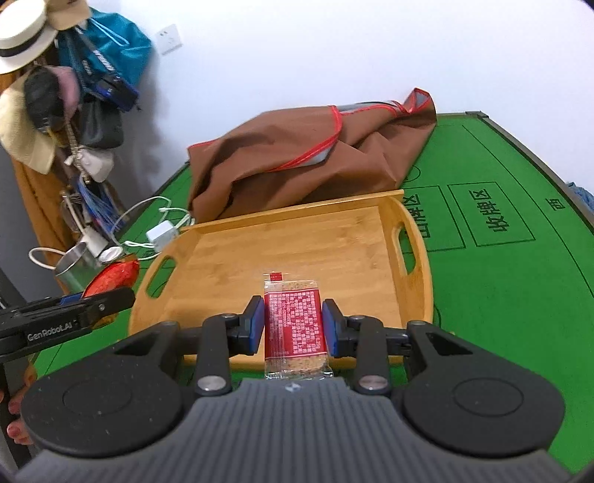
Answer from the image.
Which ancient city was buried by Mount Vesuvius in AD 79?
Pompeii was buried when Mount Vesuvius erupted in AD 79.
The wrapped snack bar at [295, 327] closer than 6 cm to the lens? Reply YES or NO.
NO
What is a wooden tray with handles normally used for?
Carrying food and drinks
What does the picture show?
A black gripper holds a small red and clear packet in front of a wooden tray on a green table, with a brown cloth behind it and hats and bags hanging to the left.
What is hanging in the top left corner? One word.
Hats
